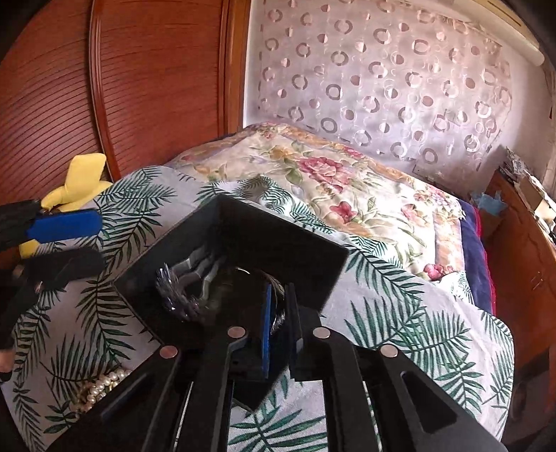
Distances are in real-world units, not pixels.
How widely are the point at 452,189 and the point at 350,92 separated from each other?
1.24 m

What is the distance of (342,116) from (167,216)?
1861mm

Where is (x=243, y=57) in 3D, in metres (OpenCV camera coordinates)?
(-0.336, -1.651, 1.642)

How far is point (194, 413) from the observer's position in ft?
0.12

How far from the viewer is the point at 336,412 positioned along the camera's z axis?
41mm

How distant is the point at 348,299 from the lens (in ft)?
0.62

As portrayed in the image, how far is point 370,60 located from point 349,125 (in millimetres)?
642

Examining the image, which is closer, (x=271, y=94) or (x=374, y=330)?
(x=374, y=330)

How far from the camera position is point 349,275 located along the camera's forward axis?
0.21 meters

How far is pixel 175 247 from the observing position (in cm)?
16.7

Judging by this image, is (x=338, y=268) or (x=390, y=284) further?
(x=390, y=284)

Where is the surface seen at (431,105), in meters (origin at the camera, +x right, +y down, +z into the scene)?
(1.224, -0.981, 1.221)

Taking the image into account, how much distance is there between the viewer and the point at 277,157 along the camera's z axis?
101.5 cm

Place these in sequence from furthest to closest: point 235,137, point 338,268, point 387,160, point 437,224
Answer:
point 387,160 → point 235,137 → point 437,224 → point 338,268

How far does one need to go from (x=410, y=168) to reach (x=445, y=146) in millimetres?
411

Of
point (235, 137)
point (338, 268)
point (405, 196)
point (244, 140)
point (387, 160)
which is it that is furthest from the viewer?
point (387, 160)

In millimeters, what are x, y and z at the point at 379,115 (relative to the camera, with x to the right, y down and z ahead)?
(847, -936, 1523)

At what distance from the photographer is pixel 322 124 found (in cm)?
181.8

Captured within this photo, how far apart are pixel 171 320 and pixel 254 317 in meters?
0.10

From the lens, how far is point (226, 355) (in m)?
0.06

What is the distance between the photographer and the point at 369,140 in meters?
1.69

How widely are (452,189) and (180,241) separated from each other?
214.7 centimetres

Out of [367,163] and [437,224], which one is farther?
[367,163]
